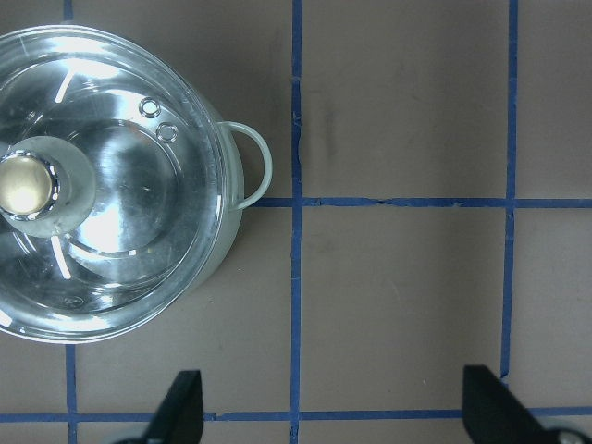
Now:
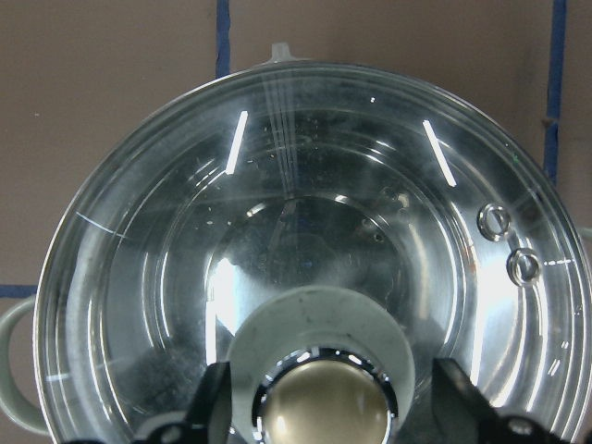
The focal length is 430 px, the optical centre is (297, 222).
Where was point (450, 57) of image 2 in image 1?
[224, 36]
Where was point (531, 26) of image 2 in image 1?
[278, 15]
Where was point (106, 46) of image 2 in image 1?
out of view
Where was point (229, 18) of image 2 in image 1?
[72, 12]
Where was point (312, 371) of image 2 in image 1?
[13, 161]
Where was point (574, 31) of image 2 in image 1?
[308, 18]
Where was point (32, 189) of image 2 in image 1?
out of view
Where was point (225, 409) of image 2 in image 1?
on the gripper
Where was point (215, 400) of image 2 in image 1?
on the gripper
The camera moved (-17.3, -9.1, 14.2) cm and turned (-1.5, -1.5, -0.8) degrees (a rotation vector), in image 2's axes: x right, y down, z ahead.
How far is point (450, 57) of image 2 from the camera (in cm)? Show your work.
Same point in image 1: (224, 36)
Lens distortion: small
Without the rotation = (224, 36) rotated by (1.5, 1.5, 0.8) degrees = (237, 22)
Disparity in x = 237 − 450 = -213 px
Pixels from centre = 237 − 297 = -60 px
Depth = (focal length × move right − pixels from centre × move ahead) ÷ disparity = (430 × (-17.3) − (-60) × 14.2) ÷ (-213) = (-7439 − (-852)) ÷ (-213) = -6587 ÷ (-213) = 30.9 cm
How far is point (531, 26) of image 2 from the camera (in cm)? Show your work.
Same point in image 1: (278, 15)
Lens distortion: small
Without the rotation = (278, 15) rotated by (1.5, 1.5, 0.8) degrees = (292, 1)
Disparity in x = 292 − 531 = -239 px
Pixels from centre = 292 − 297 = -5 px
Depth = (focal length × move right − pixels from centre × move ahead) ÷ disparity = (430 × (-17.3) − (-5) × 14.2) ÷ (-239) = (-7439 − (-71)) ÷ (-239) = -7368 ÷ (-239) = 30.8 cm
